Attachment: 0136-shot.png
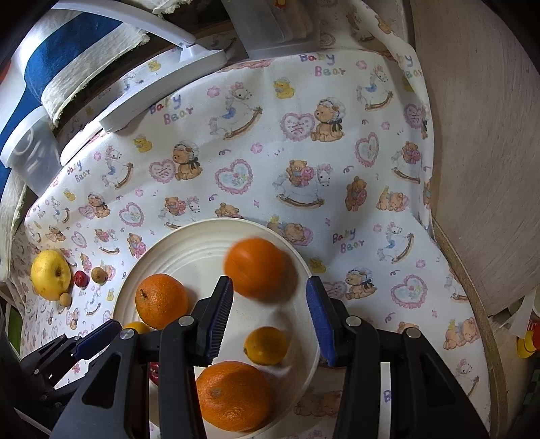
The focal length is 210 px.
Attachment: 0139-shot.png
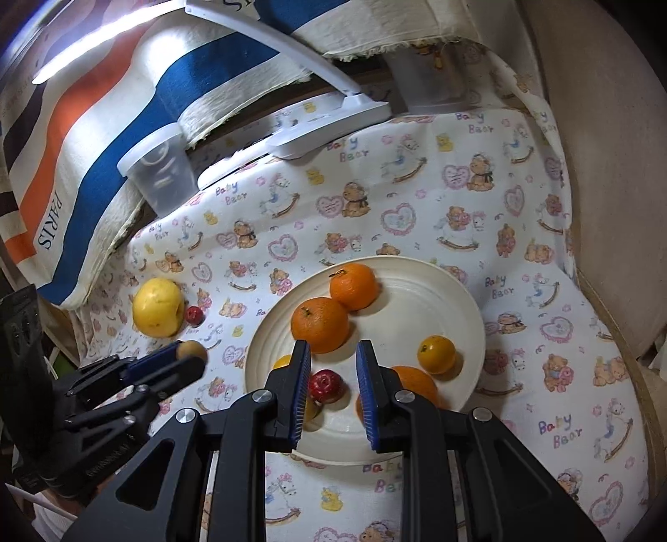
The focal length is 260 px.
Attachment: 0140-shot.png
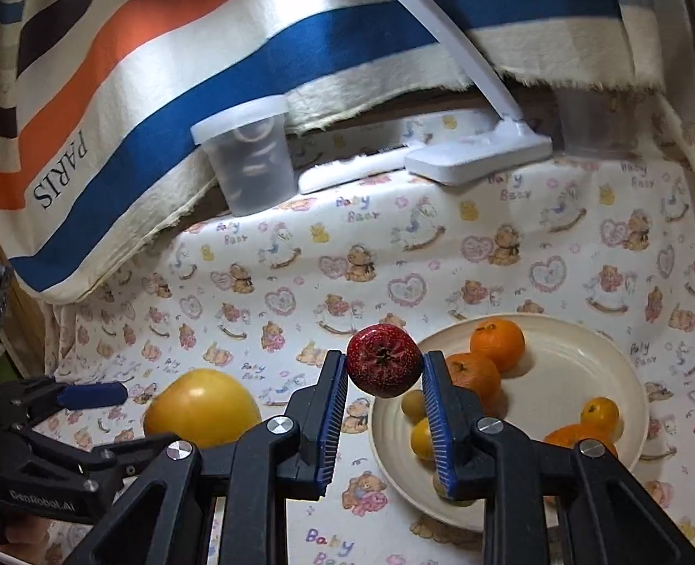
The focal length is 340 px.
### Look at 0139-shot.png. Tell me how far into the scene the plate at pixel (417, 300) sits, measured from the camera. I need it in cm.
21.9 cm, roughly.

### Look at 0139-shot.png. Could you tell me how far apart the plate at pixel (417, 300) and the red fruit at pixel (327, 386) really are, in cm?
Around 10.9 cm.

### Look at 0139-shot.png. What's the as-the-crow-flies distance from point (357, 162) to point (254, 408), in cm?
About 22.2 cm, straight-line.

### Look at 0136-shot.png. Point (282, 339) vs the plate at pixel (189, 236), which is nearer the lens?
Point (282, 339), it seems.

